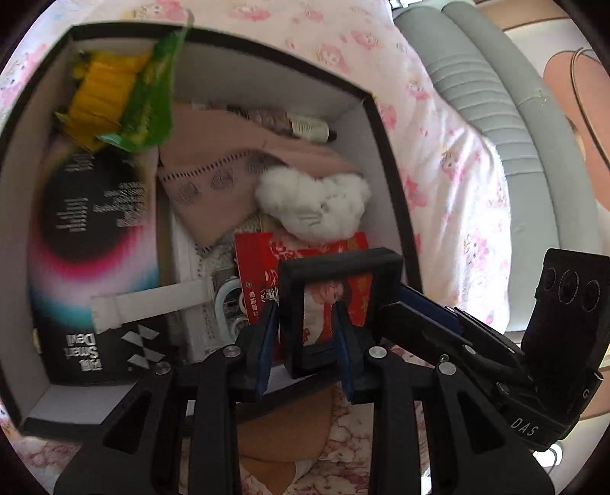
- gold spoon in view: No.
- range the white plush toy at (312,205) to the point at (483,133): 75.8 centimetres.
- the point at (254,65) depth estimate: 14.5 centimetres.
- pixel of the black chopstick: Not in view.
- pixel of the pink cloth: (228,171)
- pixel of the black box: (385,152)
